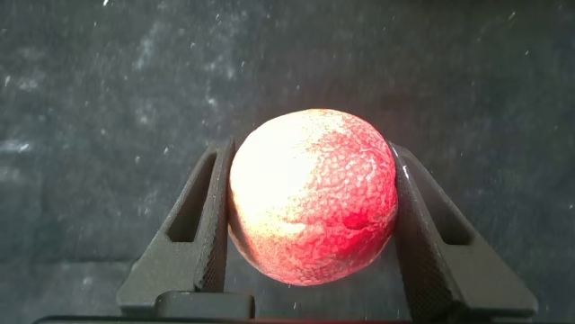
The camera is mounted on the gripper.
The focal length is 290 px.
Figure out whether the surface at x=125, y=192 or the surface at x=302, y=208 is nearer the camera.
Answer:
Looks like the surface at x=302, y=208.
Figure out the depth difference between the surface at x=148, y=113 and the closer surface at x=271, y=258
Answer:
Just about 5.3 centimeters.
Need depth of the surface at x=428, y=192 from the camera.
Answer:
Approximately 10.4 centimeters.
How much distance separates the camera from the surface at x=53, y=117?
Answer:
The depth is 15.4 centimeters.
